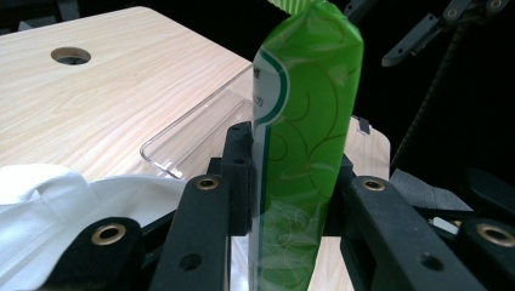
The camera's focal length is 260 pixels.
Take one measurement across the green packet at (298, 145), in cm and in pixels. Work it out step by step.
Actual span ≈ 2.4 cm
Opposite edges: (254, 144), (343, 147)
Span in the image = √((343 − 254)² + (147 − 144)²) = 89 px
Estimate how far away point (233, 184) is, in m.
0.080
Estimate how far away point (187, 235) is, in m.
0.056
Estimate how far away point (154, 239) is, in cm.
6.8
